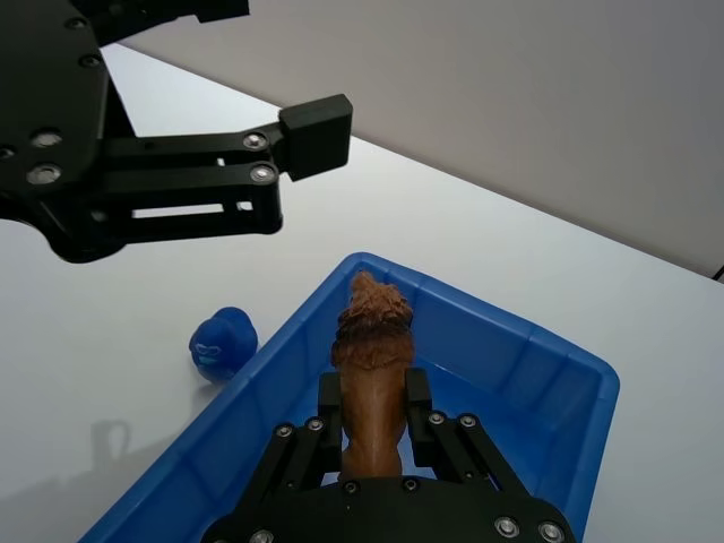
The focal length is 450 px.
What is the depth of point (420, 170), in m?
0.51
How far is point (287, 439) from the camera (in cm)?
12.3
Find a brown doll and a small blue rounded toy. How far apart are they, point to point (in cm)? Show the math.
Brown doll: at (373, 350), depth ≈ 15.4 cm
Small blue rounded toy: at (222, 345), depth ≈ 29.1 cm
Gap in the image plane ≈ 9.7 cm
Depth gap = 29.1 - 15.4 = 13.7 cm
Distance = √(gap in the image plane² + depth gap²) = √(9.7² + 13.7²) = 16.8 cm
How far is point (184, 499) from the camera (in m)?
0.22
